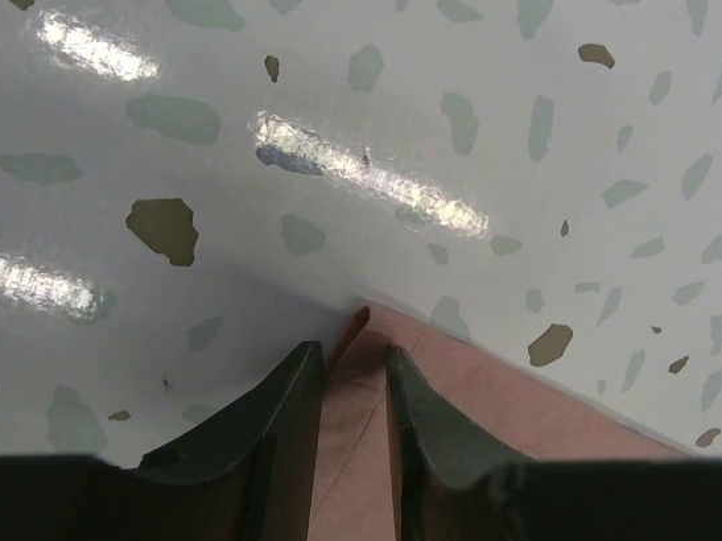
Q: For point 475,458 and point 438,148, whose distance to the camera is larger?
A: That's point 438,148.
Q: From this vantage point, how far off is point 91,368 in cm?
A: It's roughly 13.5 centimetres from the lens.
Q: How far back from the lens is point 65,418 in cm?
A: It's 13.7 centimetres away.
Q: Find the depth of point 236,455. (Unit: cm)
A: 7.2 centimetres or so.
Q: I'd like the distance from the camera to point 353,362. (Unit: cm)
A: It's 15.6 centimetres away.
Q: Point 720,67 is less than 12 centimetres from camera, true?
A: No.
